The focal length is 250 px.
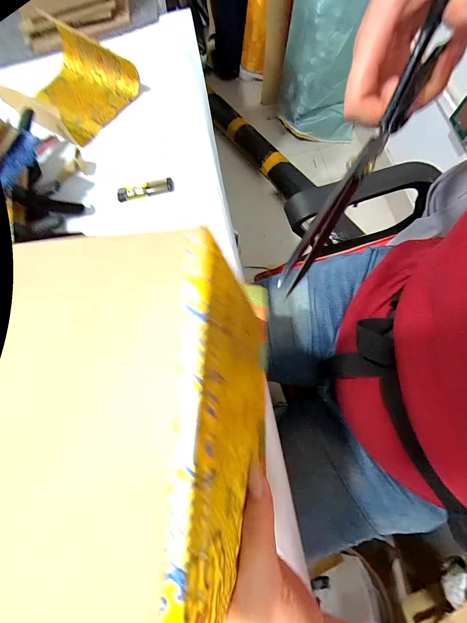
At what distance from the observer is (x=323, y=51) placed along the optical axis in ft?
3.05

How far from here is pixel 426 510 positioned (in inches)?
13.76

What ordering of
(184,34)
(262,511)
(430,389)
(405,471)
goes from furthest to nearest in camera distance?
(184,34) → (405,471) → (430,389) → (262,511)

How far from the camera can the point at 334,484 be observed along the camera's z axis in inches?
14.63

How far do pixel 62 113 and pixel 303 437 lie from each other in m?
0.71

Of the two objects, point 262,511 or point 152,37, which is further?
point 152,37

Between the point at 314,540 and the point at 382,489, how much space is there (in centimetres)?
12.4

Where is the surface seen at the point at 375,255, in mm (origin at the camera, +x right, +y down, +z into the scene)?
(249, -96, 444)

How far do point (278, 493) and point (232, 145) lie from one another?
1.32 m

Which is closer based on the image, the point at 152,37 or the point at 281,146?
the point at 152,37

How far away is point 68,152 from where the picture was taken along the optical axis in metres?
0.41

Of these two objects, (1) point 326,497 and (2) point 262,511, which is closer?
(2) point 262,511

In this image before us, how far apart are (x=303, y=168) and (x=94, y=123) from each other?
974 mm

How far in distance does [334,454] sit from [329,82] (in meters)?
1.32

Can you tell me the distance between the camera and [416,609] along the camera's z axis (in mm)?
508

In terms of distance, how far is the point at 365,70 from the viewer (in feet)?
0.63

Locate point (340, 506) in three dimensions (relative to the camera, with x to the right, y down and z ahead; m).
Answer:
(0.155, 0.284, 0.367)

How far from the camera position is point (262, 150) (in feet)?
3.86

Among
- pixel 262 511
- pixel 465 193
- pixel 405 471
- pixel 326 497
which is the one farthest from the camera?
pixel 465 193

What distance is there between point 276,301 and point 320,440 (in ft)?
0.79

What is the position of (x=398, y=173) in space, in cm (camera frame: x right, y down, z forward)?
(29.4, -24.4, 45.2)

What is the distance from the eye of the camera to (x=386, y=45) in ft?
0.61

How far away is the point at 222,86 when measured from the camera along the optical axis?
1.51m
